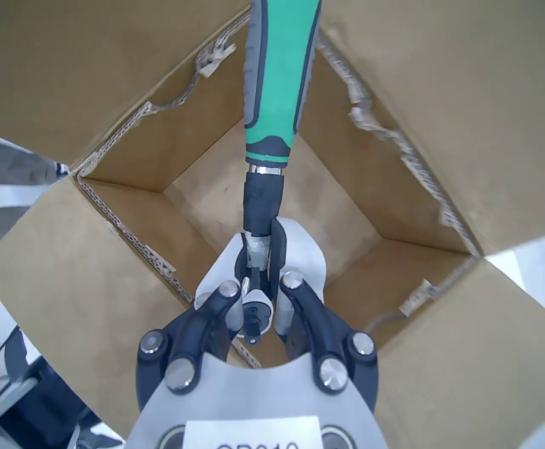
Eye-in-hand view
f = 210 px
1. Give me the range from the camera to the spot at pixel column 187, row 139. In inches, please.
It's about 10.1 inches away.
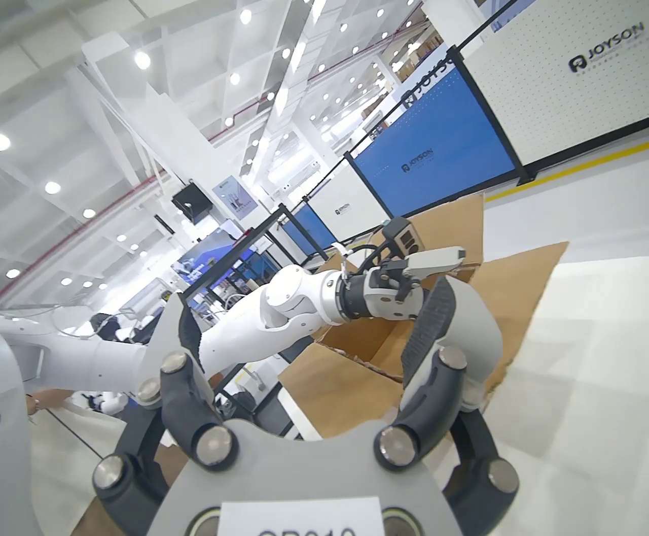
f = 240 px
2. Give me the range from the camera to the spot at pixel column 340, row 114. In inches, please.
It's about 228.2 inches away.
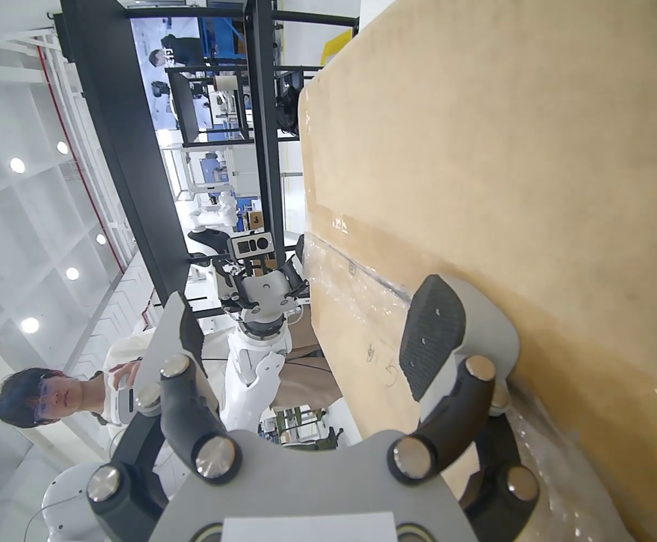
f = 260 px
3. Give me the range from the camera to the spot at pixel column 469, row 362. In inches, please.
It's about 2.8 inches away.
